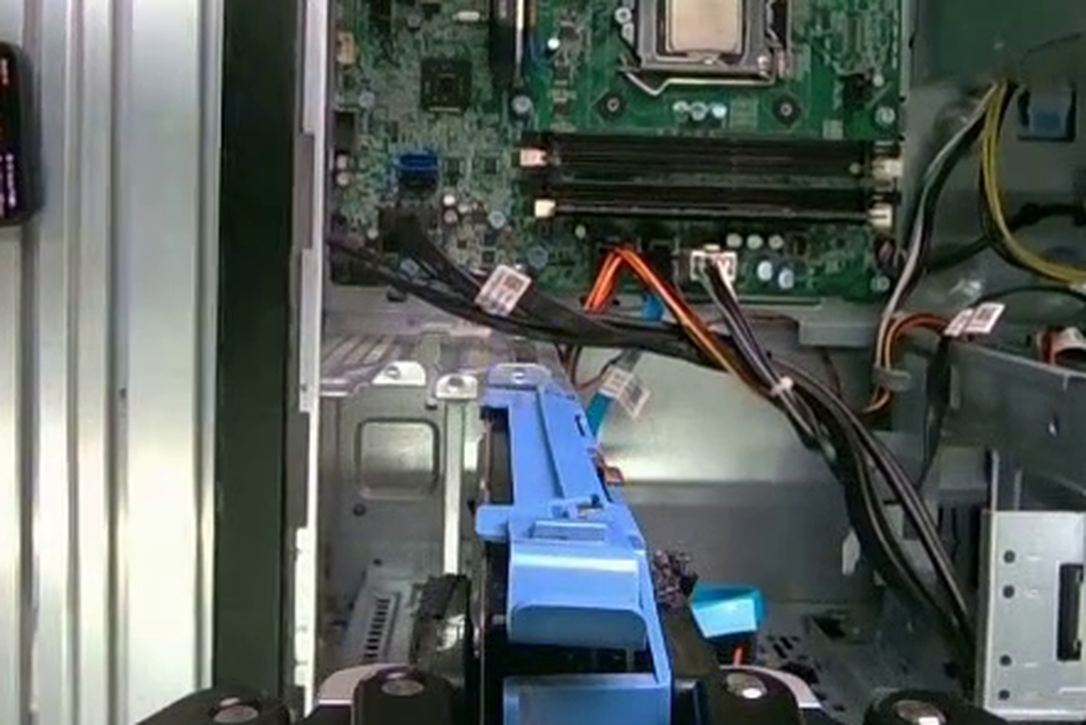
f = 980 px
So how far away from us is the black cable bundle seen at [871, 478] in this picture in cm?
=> 33.8
